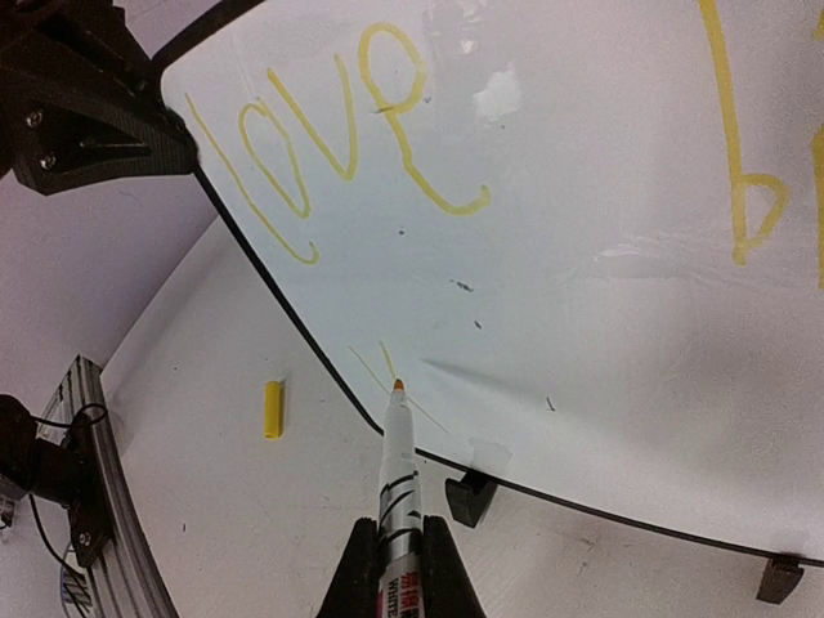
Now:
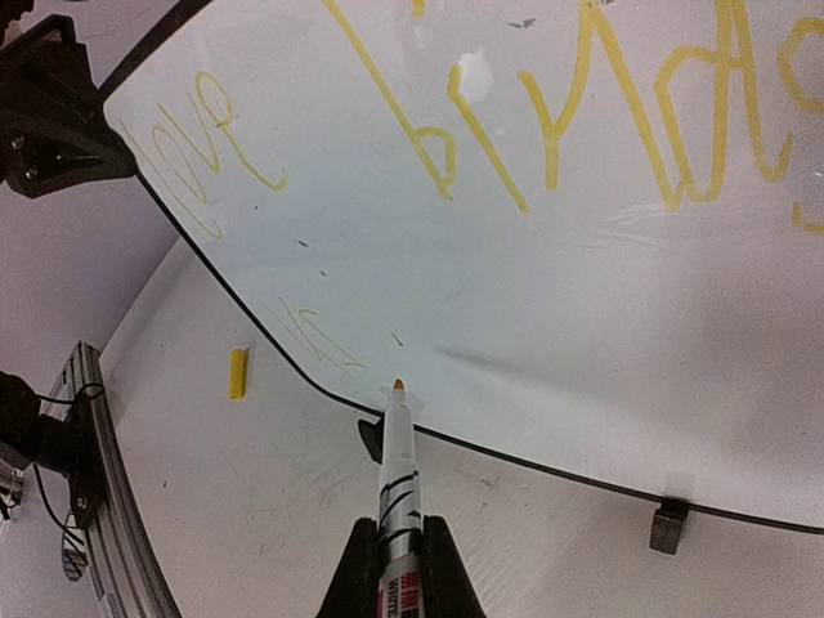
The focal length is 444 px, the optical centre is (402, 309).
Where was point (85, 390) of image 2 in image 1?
[85, 411]
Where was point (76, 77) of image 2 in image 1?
[119, 40]
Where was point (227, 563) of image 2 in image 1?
out of view
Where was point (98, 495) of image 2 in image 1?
[103, 531]
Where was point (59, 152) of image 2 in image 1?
[85, 138]
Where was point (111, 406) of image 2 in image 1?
[115, 431]
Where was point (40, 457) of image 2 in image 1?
[37, 487]
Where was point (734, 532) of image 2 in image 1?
out of view
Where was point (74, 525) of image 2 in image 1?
[74, 561]
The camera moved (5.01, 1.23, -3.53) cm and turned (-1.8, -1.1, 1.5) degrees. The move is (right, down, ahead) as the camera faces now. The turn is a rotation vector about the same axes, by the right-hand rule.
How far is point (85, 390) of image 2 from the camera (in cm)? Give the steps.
Match in image 1: (85, 411)
Lens distortion: too large to triangulate
Depth by eye: about 49.1 cm
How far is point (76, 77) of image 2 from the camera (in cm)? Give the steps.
Match in image 1: (119, 40)
Lens distortion: too large to triangulate
Depth by eye: about 14.3 cm
